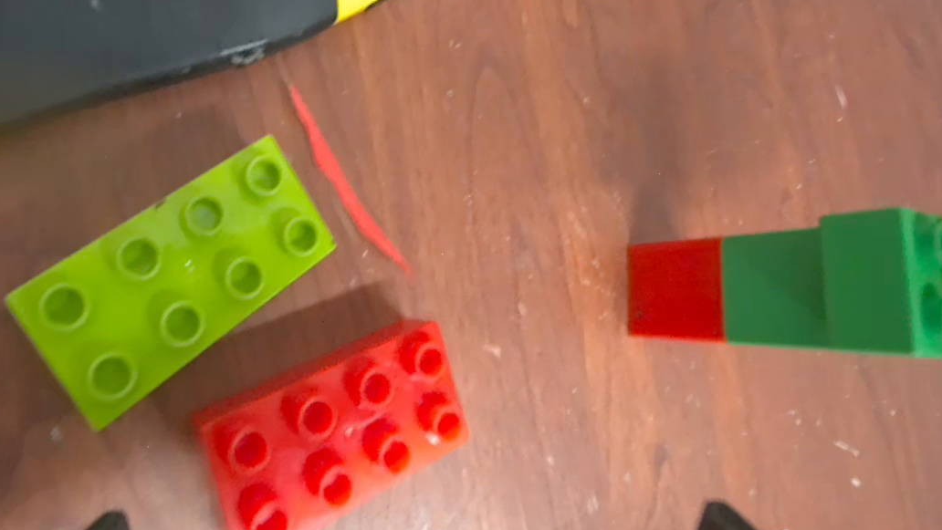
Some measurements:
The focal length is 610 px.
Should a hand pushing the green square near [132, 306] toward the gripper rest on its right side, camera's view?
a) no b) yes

a) no

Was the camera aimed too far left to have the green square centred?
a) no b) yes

a) no

